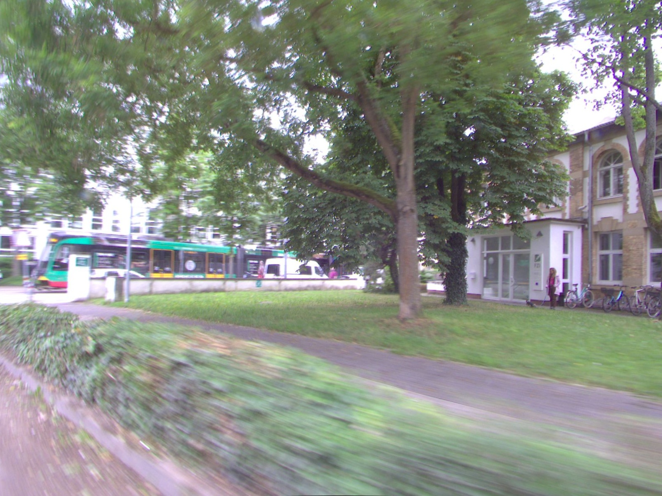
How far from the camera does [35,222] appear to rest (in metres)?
34.7

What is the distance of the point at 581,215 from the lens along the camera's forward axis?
18.6m

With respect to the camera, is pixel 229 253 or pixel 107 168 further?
pixel 229 253

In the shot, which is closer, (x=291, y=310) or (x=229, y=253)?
(x=291, y=310)

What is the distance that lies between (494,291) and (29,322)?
22468mm

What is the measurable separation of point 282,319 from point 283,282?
47.0 ft

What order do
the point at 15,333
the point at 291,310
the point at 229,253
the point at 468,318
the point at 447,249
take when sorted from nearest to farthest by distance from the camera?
the point at 15,333
the point at 468,318
the point at 291,310
the point at 447,249
the point at 229,253

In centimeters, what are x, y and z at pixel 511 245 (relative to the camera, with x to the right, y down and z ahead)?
(1011, -12, 2259)

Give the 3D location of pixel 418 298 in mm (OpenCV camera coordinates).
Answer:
(1900, 1055, 8776)

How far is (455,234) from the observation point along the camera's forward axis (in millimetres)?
15764

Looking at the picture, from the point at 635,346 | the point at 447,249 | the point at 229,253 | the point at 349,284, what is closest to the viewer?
the point at 635,346

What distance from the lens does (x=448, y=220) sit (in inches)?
511

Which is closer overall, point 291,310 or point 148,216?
point 291,310

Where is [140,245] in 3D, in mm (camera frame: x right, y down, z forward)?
(-12314, -121, 26529)

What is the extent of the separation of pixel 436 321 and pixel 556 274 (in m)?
10.1

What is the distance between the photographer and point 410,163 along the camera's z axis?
8842 millimetres

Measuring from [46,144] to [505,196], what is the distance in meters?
12.4

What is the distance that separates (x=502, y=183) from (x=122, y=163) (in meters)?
11.3

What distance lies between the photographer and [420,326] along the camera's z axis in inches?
326

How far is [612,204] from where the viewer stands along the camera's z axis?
17.5 m

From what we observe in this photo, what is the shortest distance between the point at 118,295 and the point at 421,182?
1148 cm

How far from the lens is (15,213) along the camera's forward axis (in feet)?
111

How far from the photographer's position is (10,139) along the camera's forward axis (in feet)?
22.7
